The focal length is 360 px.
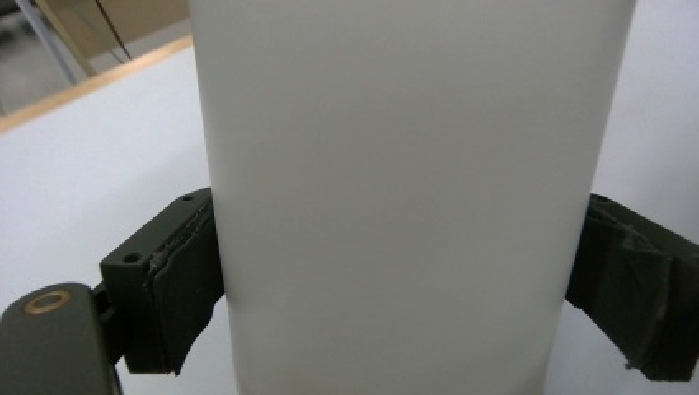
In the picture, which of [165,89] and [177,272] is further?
[165,89]

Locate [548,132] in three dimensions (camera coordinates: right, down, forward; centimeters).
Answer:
(2.7, -0.9, 4.9)

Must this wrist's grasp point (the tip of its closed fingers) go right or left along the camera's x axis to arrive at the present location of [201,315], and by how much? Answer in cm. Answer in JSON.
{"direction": "left", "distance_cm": 4.2}

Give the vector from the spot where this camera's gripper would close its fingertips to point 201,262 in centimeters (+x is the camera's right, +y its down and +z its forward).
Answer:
(-4.2, 0.7, -3.6)

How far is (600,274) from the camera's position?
0.076 meters

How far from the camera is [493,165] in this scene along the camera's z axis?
49mm

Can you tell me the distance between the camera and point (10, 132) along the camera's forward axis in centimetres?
30.4

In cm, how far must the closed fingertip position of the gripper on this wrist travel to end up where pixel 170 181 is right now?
17.3

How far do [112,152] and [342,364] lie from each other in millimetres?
273

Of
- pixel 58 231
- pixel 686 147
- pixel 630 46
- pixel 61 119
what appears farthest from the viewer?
pixel 61 119

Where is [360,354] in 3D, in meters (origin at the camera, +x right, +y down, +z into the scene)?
(0.002, 0.027, 0.061)

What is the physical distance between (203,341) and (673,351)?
158 millimetres

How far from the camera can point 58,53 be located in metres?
1.268

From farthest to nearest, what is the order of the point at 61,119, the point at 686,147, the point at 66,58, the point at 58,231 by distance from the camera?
the point at 66,58 → the point at 61,119 → the point at 58,231 → the point at 686,147

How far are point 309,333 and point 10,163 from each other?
33.2 cm

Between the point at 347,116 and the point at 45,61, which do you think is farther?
the point at 45,61

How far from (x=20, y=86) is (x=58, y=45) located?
3.623ft

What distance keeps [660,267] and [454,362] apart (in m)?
0.041

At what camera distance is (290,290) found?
2.36 inches

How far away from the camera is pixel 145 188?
0.756 feet

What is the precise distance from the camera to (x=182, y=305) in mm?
72

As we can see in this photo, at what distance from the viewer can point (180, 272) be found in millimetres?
71

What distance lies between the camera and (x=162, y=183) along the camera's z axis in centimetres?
23.1

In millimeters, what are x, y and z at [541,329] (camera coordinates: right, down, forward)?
(37, 25, 68)

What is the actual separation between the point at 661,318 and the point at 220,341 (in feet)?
0.497

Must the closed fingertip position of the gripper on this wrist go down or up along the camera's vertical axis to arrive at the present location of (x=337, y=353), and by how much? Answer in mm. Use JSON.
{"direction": "down", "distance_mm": 19}

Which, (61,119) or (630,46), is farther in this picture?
(61,119)
